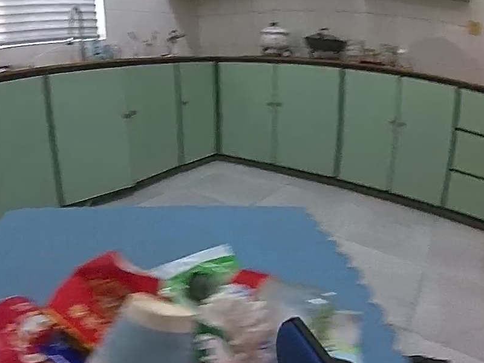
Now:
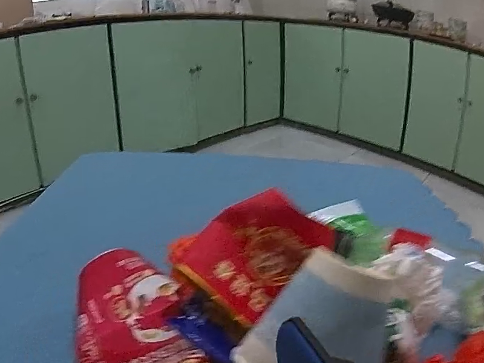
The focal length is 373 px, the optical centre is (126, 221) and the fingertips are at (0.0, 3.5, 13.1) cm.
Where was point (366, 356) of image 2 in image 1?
out of view
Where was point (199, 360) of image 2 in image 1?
out of view
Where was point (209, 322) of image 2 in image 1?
[70, 347]
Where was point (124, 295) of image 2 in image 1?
[15, 330]
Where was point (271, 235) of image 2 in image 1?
[111, 284]
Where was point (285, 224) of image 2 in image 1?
[118, 276]
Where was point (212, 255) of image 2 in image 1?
[70, 300]
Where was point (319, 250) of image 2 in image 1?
[136, 295]
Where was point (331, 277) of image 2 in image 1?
[134, 316]
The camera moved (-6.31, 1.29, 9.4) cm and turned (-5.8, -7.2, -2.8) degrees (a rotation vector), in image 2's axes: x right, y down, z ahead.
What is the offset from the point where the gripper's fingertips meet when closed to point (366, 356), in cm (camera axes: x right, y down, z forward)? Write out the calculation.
Same point in image 1: out of view, so can't triangulate
Depth by eye ≈ 15.0 cm
Right of the camera ≈ 12.1 cm
Down from the camera ≈ 6.8 cm
From the fingertips = (right, down, depth) - fingertips = (12.1, 6.8, 15.0) - (0.0, 3.5, 13.1) = (12.1, 3.3, 1.9) cm
Between the fingers? no
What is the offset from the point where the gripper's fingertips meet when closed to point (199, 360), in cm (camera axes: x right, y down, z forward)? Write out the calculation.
Same point in image 1: out of view, so can't triangulate
Depth by eye ≈ 18.8 cm
Right of the camera ≈ 3.9 cm
Down from the camera ≈ 7.5 cm
From the fingertips = (right, down, depth) - fingertips = (3.9, 7.5, 18.8) - (0.0, 3.5, 13.1) = (3.9, 4.0, 5.7) cm
Between the fingers? no
